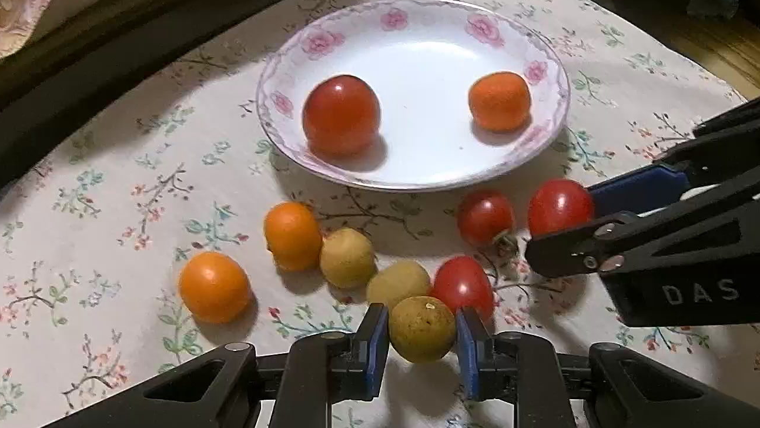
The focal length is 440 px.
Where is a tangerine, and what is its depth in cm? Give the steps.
Location: (290, 227)
Edges: (282, 203), (304, 270)
Apparent size = sqrt((304 - 282)^2 + (270 - 203)^2) = 71 px
Physical size: about 3.2 cm
Depth = focal length * physical size / apparent size = 440 * 3.2 / 71 = 19.8 cm
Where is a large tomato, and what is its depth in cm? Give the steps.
Location: (460, 283)
Edges: (435, 275), (493, 295)
Apparent size = sqrt((493 - 435)^2 + (295 - 275)^2) = 61 px
Physical size: about 2.6 cm
Depth = focal length * physical size / apparent size = 440 * 2.6 / 61 = 18.8 cm
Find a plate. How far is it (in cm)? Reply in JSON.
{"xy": [421, 52], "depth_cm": 29.3}
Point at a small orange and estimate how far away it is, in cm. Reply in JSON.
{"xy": [212, 283], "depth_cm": 17.4}
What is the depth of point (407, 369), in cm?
18.0
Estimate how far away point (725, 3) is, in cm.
94.0
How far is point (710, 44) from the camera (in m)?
0.869
